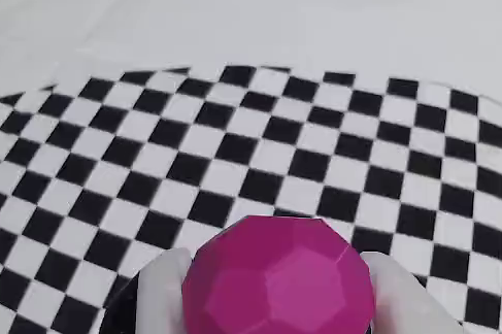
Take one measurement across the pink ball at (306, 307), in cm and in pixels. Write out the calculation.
True size ≈ 3.5 cm
Edge pixels: (183, 307), (374, 307)
Size in the image = 374 - 183 = 191 px
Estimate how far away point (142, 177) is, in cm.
28.8
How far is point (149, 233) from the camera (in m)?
0.27
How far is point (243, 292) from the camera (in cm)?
9.2
